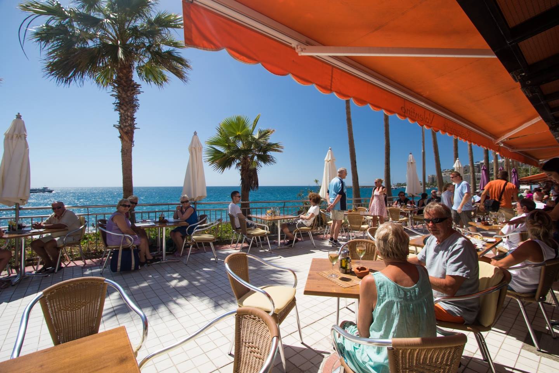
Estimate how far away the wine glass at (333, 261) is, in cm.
220.9
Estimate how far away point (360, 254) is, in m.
2.295
